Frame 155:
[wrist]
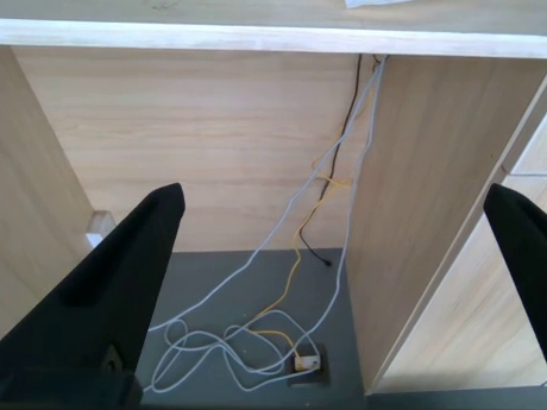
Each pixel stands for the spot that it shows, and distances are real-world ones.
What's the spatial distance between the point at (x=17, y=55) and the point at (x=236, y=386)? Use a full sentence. Between the point at (x=17, y=55) and the point at (x=236, y=386), the distance is 937 mm.
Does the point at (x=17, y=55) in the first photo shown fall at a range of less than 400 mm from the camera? no
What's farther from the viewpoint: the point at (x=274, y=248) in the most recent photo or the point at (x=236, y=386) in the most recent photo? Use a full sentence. Of the point at (x=274, y=248) in the most recent photo and the point at (x=236, y=386) in the most recent photo, the one sitting further away is the point at (x=274, y=248) in the most recent photo.
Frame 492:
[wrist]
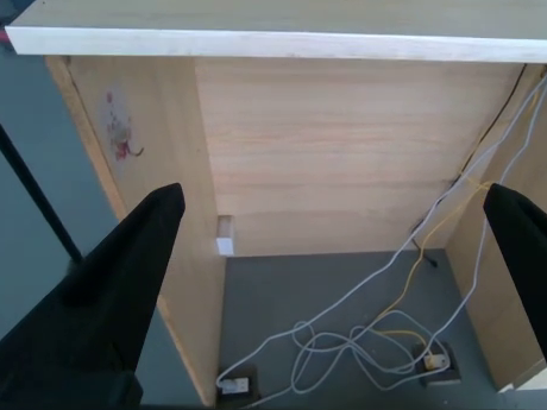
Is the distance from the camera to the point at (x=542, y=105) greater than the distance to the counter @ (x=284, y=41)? yes
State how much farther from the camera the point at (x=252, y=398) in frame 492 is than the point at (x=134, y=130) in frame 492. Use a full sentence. The point at (x=252, y=398) in frame 492 sits deeper in the scene than the point at (x=134, y=130) in frame 492, by 647 mm.
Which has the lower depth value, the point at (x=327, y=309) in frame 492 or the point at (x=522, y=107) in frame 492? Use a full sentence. In the comparison between the point at (x=327, y=309) in frame 492 and the point at (x=522, y=107) in frame 492, the closer to the camera is the point at (x=522, y=107) in frame 492.
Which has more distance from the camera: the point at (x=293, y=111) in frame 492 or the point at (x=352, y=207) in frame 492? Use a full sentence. Measured from the camera, the farther of the point at (x=352, y=207) in frame 492 and the point at (x=293, y=111) in frame 492 is the point at (x=352, y=207) in frame 492.
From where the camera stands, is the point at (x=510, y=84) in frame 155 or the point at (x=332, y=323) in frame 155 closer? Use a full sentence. Of the point at (x=332, y=323) in frame 155 and the point at (x=510, y=84) in frame 155, the one nearer the lens is the point at (x=510, y=84) in frame 155.
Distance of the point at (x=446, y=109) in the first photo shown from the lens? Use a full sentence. The point at (x=446, y=109) in the first photo shown is at a depth of 553 mm.
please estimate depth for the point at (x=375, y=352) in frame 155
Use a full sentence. The point at (x=375, y=352) in frame 155 is at a depth of 943 mm.
